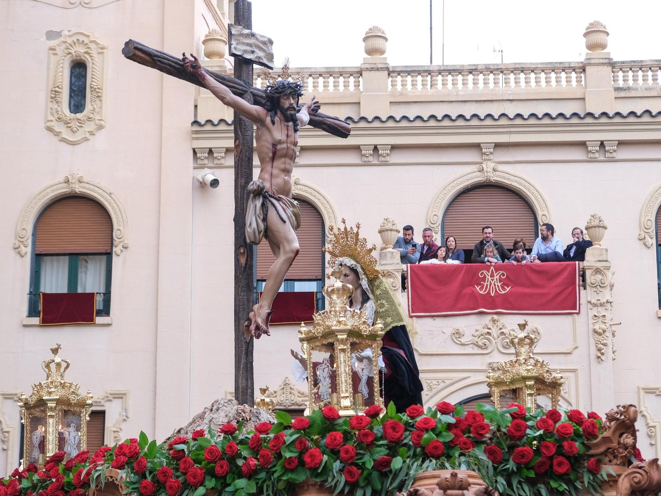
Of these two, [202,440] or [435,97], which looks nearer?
[202,440]

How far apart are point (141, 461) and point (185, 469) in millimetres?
421

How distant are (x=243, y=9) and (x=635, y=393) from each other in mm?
11793

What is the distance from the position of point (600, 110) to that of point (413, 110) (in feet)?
12.0

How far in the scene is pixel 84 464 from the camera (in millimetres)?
9844

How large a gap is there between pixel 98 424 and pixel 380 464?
13.2 metres

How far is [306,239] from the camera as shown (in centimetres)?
2145

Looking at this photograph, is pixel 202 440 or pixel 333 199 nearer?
pixel 202 440

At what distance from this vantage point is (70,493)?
378 inches

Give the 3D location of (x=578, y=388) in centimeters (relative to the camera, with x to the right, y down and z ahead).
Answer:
(410, 232, 1854)

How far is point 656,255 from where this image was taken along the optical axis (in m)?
20.7

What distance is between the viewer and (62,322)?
21104 mm

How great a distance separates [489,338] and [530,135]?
451cm

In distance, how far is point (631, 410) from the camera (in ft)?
26.5

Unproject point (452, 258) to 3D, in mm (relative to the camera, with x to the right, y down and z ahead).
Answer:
(2098, 180, 19394)

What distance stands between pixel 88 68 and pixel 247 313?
13.5 m

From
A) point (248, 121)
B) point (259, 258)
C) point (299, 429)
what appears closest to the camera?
point (299, 429)

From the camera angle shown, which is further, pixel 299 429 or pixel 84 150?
pixel 84 150

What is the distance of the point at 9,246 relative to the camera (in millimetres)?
21745

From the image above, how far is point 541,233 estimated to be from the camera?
19638mm

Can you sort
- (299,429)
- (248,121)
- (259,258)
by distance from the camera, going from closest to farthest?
1. (299,429)
2. (248,121)
3. (259,258)

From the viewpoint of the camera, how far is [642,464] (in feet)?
26.6

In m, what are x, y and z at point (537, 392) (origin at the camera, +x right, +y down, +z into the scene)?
(2.47, 1.72, 13.38)
